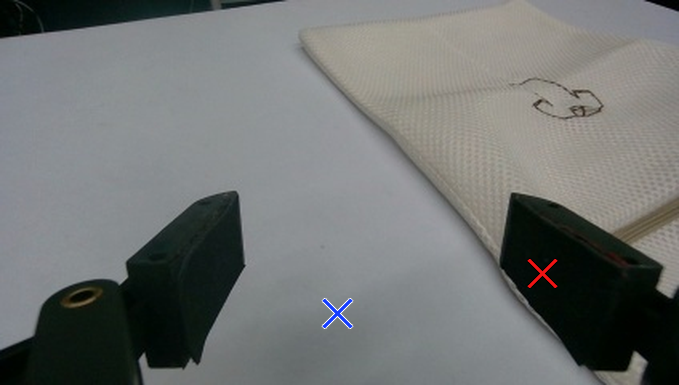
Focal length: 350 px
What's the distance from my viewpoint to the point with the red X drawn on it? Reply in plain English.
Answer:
The distance between the lens and the point with the red X drawn on it is 3in.
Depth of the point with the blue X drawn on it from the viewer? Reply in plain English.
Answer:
In camera coordinates, the point with the blue X drawn on it has a depth of 6in.
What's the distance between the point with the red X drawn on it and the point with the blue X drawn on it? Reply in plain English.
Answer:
From the point with the red X drawn on it to the point with the blue X drawn on it it is 4in.
